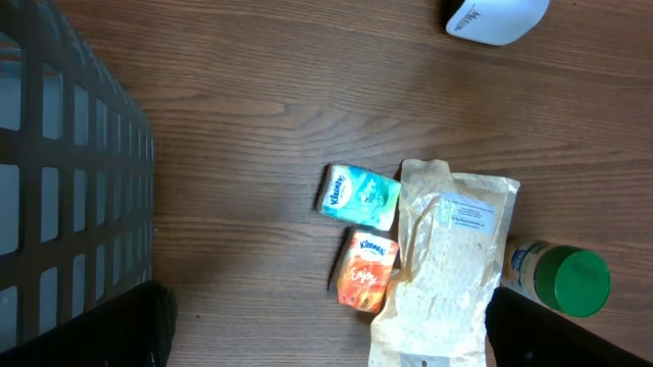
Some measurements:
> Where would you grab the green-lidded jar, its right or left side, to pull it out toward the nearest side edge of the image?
right
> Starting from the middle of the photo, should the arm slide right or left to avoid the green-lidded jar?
left
